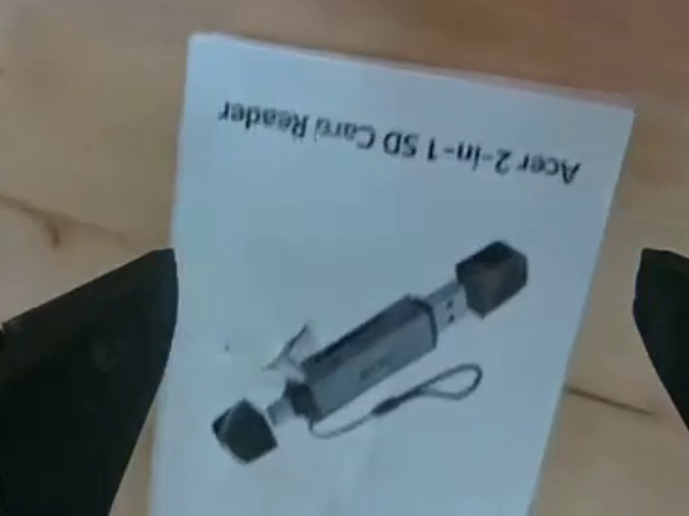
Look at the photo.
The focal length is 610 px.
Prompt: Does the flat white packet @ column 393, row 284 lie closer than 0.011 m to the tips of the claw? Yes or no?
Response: no

